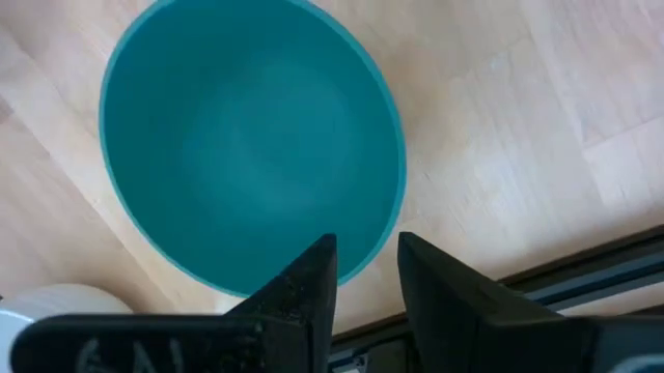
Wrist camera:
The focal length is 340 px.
So is the teal bowl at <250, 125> left of the fingers, or right of them? Tell me briefly. Left!
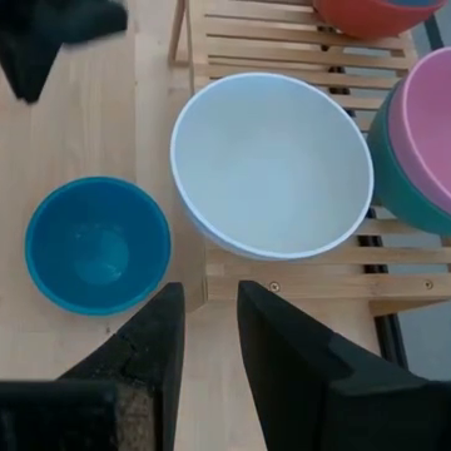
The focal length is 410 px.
So is the white bowl at <272, 168> left of the fingers, or right of them? Tell me briefly. Right!
